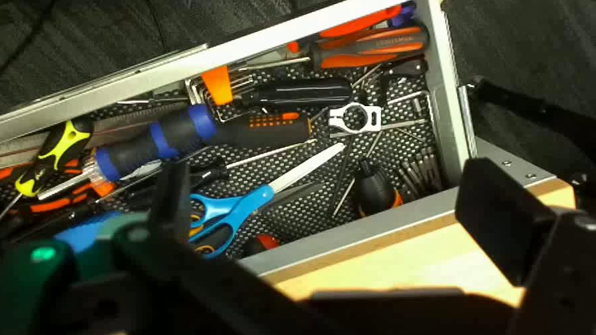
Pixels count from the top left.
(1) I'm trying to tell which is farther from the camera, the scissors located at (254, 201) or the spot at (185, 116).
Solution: Between the scissors located at (254, 201) and the spot at (185, 116), the greater distance from the camera belongs to the scissors located at (254, 201).
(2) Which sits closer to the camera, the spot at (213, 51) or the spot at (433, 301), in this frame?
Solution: The nearer to the camera, of the spot at (213, 51) and the spot at (433, 301), is the spot at (433, 301).
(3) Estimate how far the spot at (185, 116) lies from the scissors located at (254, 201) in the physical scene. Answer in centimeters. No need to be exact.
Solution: The 3D distance between the scissors located at (254, 201) and the spot at (185, 116) comes to 13 centimeters.
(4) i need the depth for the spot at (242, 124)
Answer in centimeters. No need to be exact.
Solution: The spot at (242, 124) sits 49 centimeters from the camera.
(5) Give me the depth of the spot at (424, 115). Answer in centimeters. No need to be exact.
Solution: The distance between the lens and the spot at (424, 115) is 56 centimeters.
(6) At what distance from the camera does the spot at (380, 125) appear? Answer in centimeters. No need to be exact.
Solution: The spot at (380, 125) appears at a camera distance of 54 centimeters.
